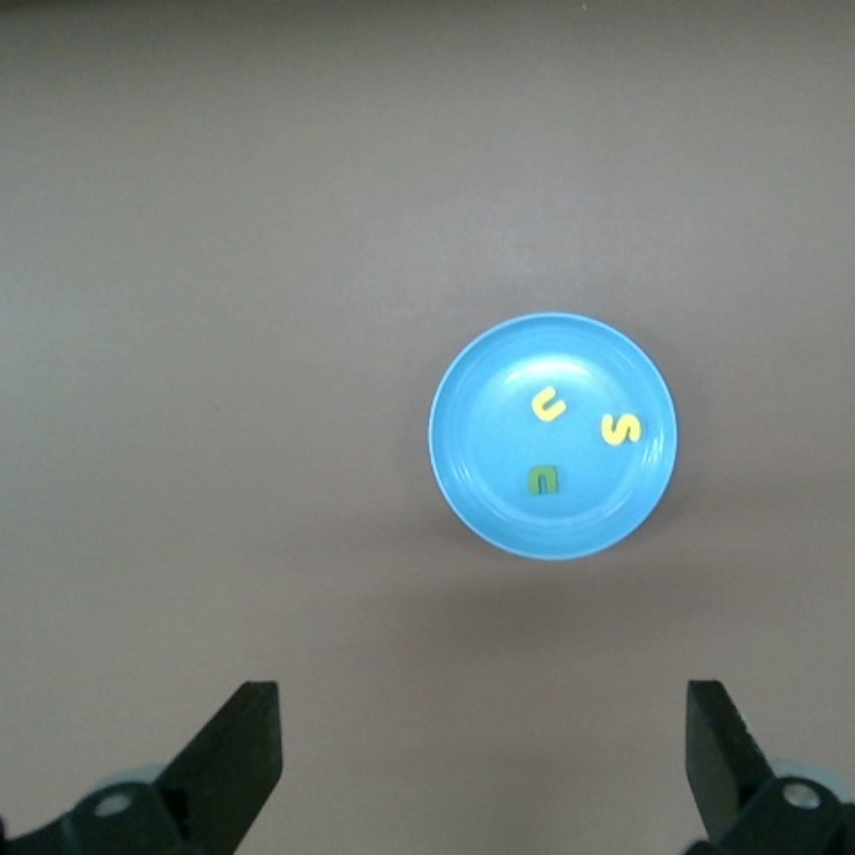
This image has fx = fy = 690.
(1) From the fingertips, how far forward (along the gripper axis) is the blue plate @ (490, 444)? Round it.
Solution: roughly 41 cm
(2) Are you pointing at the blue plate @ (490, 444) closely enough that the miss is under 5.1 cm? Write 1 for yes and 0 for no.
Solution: 1
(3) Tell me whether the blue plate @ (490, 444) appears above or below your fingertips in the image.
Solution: above
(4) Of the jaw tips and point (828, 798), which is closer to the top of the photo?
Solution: the jaw tips
